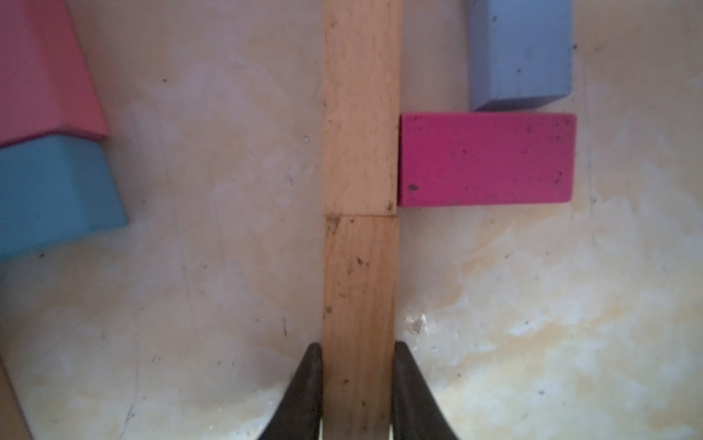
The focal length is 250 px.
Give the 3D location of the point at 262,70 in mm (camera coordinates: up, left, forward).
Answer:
(49, 33, 87)

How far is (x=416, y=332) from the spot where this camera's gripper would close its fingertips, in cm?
2.6

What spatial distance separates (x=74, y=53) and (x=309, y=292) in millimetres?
104

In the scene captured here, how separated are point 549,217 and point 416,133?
6.8 cm

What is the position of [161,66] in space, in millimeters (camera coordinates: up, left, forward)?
(49, 67, 85)

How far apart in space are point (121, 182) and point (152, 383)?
7.1 centimetres

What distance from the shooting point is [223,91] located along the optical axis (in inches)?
3.42

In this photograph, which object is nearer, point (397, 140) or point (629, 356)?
point (397, 140)

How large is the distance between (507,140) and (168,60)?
4.65 inches

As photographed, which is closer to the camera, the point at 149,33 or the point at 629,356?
the point at 149,33

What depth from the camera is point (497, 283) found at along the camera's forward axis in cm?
10.2

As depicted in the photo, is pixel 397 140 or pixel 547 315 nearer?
pixel 397 140

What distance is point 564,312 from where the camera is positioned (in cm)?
10.5

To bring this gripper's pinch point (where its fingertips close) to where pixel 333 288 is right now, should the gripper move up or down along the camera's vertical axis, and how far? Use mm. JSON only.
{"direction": "up", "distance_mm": 29}

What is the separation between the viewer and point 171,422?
0.314ft

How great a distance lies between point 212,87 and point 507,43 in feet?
0.328

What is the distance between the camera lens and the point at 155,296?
0.091 m

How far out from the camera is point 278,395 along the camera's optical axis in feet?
0.322

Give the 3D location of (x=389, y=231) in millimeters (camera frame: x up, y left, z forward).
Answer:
(-4, -11, 82)

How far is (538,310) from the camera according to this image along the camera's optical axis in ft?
0.342

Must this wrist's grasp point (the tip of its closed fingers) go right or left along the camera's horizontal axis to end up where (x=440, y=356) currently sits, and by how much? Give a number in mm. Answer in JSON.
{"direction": "right", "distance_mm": 35}

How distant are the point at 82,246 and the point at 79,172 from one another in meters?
0.030

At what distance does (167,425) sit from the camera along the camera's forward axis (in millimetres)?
96

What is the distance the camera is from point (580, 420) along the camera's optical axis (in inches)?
4.35

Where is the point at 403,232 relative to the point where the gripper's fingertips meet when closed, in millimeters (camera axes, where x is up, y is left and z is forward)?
(45, -19, 2)
